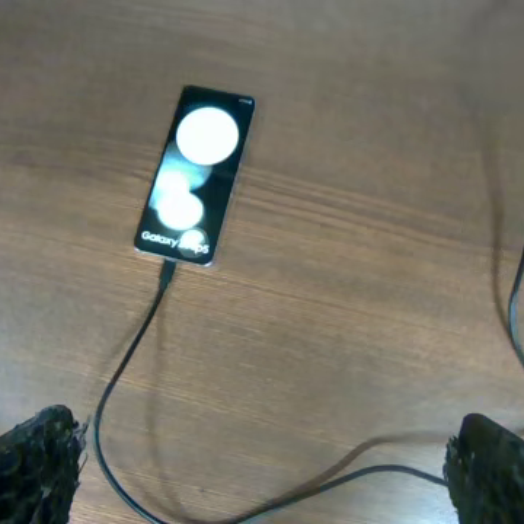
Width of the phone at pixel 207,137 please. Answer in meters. 0.069 m
